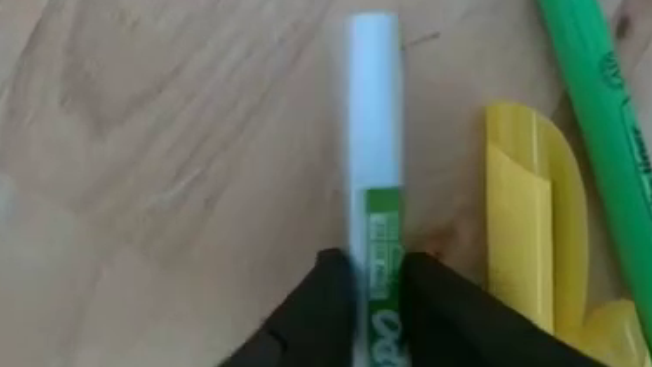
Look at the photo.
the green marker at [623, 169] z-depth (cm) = 9.8
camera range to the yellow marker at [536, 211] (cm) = 9.9
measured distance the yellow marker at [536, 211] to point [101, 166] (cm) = 8.4
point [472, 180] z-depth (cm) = 10.7
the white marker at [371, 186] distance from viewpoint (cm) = 10.2
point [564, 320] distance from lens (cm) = 10.4
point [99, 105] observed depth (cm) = 11.1
